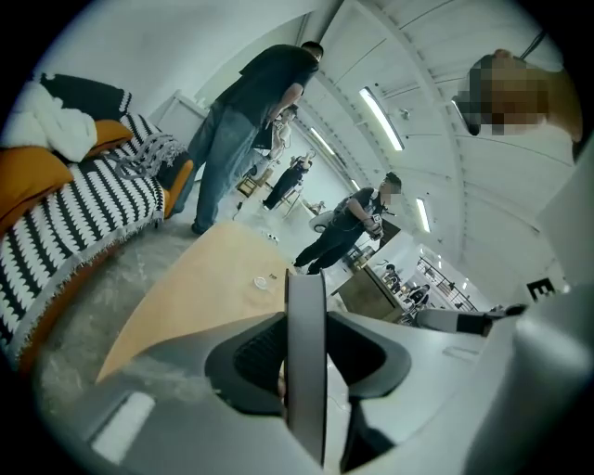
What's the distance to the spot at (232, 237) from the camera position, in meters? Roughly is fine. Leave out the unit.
0.6
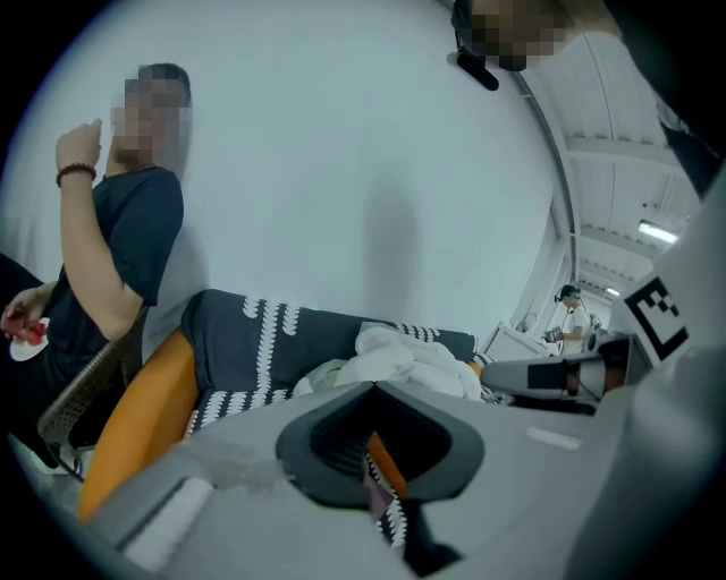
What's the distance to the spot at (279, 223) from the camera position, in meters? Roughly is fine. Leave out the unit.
0.5
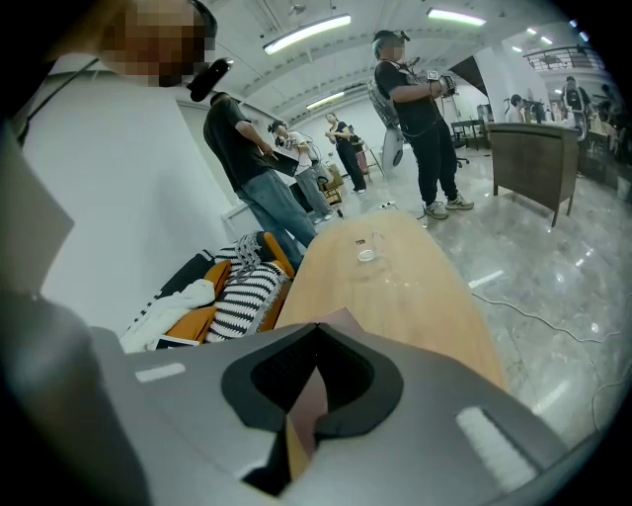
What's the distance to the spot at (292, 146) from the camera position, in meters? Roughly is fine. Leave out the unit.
1.7
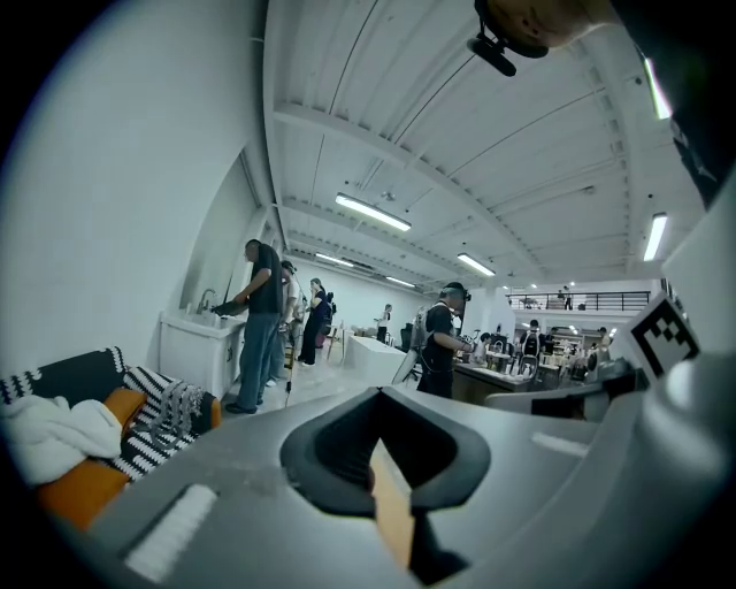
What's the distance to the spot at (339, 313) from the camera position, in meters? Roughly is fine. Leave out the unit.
4.2
